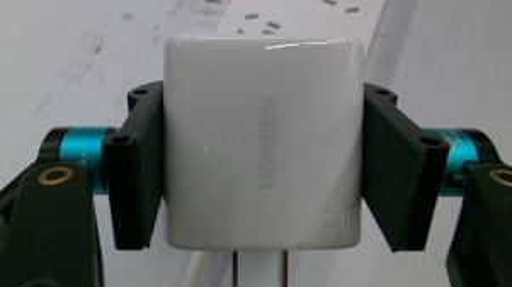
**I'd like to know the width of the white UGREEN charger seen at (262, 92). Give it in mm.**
46

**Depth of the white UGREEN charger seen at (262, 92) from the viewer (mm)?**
87

